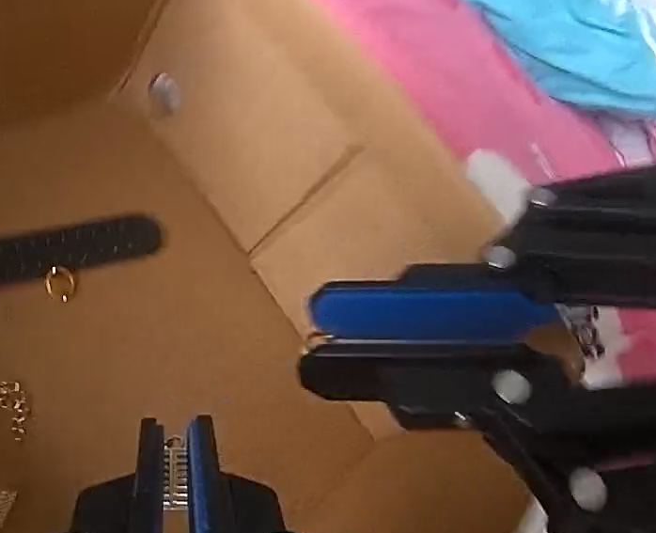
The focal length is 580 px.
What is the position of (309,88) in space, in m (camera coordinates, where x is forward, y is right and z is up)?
(0.203, -0.004, 0.064)

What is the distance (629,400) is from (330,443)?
0.163 m

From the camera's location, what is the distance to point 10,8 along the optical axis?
0.159 metres

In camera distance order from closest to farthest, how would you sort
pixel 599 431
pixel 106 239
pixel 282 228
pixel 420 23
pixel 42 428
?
pixel 599 431 → pixel 42 428 → pixel 106 239 → pixel 282 228 → pixel 420 23

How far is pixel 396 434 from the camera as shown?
0.255 meters

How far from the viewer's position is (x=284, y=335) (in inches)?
10.16

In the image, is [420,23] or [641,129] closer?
[420,23]

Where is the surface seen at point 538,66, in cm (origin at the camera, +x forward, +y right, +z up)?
(58.4, 24.3, 21.6)

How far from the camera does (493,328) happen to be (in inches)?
5.61

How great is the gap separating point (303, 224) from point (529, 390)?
13.6cm

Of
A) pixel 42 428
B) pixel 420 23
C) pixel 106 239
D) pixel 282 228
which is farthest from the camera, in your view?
pixel 420 23

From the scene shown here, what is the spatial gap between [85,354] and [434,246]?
5.24 inches

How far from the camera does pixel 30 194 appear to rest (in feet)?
0.692

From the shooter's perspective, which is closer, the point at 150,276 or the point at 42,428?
the point at 42,428

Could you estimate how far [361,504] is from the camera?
0.207 m

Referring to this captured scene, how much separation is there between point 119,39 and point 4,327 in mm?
132

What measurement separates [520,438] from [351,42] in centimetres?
13.7

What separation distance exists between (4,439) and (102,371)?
46mm

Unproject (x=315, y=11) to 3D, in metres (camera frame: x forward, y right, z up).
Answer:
(0.187, 0.000, 0.088)

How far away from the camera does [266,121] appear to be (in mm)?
221

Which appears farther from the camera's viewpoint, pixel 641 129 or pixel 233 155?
pixel 641 129

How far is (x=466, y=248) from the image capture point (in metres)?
0.196

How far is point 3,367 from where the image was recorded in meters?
0.177
